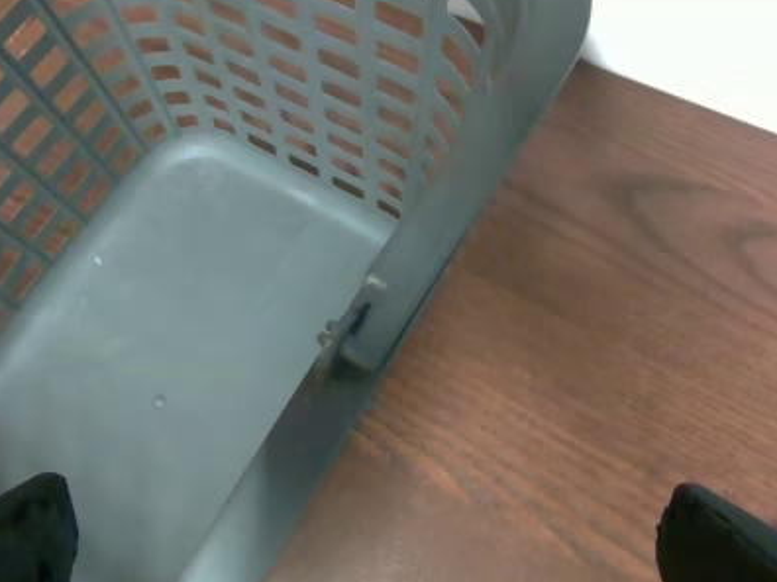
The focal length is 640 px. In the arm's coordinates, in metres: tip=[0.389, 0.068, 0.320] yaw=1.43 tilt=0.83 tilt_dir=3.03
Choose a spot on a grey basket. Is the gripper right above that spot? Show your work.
Grey basket: pixel (189, 128)
Going straight down, the gripper lands at: (388, 534)
Gap right in the image ≈ -0.144 m
Gap up in the image ≈ 0.273 m
Image right, in the arm's axes = (cos(yaw), sin(yaw)) = (cos(1.43), sin(1.43)) = (0.140, 0.990)
Image up, in the arm's axes = (-sin(yaw), cos(yaw)) = (-0.990, 0.140)
Move = gap right × image right + gap up × image up = -0.144 × (0.140, 0.990) + 0.273 × (-0.990, 0.140) = (-0.290, -0.104) m
New position = tip + move = (0.389, 0.068) + (-0.290, -0.104) = (0.099, -0.036) m
Distance to move = √((-0.290)² + (-0.104)²) = 0.308 m
Lined up (within 0.02 m)? 0.308 ≥ 0.02, so no
